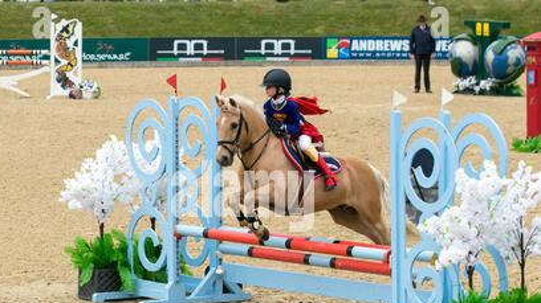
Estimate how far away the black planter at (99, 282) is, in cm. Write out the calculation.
Edges: (77, 284), (121, 284)
Physical size ≈ 37.3 cm
Size in pixels = 121 - 77 = 44 px
Focal length ≈ 2210 px
Depth = focal length × physical size / size in pixels = 2210 × 37.3 / 44 = 1873.5 cm
